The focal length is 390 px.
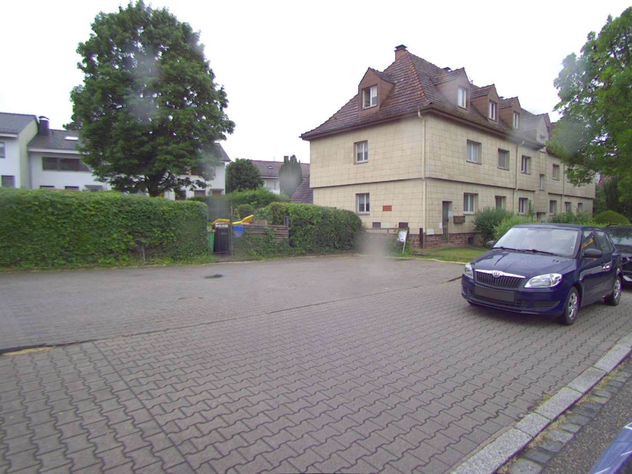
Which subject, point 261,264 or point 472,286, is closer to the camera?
point 472,286

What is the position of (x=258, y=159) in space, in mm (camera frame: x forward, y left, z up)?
(62466, 9044, 11861)

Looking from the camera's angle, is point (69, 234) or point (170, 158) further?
point (170, 158)

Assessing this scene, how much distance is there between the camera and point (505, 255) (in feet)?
20.1

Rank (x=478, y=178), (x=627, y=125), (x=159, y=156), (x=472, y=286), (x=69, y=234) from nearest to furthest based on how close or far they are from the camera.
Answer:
(x=472, y=286) → (x=69, y=234) → (x=627, y=125) → (x=478, y=178) → (x=159, y=156)

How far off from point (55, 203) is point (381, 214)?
45.2 ft

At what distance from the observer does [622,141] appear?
12154mm

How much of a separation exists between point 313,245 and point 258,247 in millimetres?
2713

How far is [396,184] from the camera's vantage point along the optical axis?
1908cm

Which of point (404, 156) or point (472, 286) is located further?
point (404, 156)

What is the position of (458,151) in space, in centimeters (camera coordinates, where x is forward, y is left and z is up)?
(1916, -704, 408)

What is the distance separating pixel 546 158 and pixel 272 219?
837 inches

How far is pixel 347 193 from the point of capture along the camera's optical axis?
21540 mm

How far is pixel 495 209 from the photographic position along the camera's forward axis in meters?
19.4

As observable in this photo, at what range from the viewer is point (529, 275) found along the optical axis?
220 inches

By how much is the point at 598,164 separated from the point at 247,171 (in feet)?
141

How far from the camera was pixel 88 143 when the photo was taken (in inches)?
1061

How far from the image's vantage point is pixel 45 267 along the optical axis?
1039 centimetres

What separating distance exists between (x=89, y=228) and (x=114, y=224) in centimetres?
65

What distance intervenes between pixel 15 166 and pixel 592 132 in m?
40.9

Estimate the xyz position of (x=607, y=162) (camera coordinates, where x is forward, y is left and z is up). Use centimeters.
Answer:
(1345, -1015, 250)

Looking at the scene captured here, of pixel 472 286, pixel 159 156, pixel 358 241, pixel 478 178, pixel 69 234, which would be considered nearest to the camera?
pixel 472 286

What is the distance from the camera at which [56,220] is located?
10.6 metres
